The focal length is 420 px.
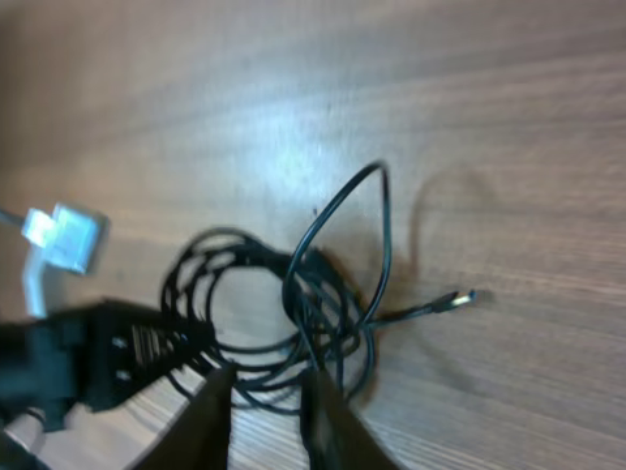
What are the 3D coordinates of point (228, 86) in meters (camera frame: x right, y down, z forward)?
(-0.087, -0.153, 0.430)

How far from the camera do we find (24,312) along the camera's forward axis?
69.8 centimetres

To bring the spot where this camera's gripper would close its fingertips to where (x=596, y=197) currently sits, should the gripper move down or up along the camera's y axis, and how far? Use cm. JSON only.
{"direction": "up", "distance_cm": 5.8}

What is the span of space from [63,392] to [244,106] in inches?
11.87

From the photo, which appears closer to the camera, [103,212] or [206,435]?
[206,435]

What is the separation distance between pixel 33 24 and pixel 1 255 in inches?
16.32

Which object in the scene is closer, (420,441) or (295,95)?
(420,441)

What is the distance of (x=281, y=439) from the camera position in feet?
1.36

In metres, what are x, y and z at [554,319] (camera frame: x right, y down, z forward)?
(0.159, 0.055, 0.295)

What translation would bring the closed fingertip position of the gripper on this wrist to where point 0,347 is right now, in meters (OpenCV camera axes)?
(-0.174, 0.032, 0.136)

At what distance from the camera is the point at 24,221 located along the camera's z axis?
674 mm

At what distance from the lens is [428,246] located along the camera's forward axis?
0.33 meters

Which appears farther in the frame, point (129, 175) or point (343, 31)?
point (129, 175)

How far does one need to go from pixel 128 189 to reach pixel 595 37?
48.5 cm

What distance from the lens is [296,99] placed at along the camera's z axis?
38.8 cm

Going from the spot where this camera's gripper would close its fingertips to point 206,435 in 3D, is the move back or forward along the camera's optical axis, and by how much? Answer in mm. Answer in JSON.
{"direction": "back", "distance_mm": 32}

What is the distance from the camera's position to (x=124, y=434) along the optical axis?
0.56 m

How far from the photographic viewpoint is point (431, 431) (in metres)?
0.34

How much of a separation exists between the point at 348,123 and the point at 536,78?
13.7 centimetres

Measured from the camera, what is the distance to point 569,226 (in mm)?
288

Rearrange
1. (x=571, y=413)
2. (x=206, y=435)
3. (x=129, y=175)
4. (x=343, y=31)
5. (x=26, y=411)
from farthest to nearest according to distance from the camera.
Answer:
(x=129, y=175)
(x=343, y=31)
(x=571, y=413)
(x=26, y=411)
(x=206, y=435)

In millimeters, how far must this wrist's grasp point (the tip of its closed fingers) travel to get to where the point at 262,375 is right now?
339

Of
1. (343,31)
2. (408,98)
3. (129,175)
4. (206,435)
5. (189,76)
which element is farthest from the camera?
(129,175)

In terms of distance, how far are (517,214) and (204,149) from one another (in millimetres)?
308

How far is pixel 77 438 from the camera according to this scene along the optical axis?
621 millimetres

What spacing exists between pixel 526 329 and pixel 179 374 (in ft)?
1.21

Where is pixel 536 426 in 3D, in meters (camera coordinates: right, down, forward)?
(0.151, 0.130, 0.303)
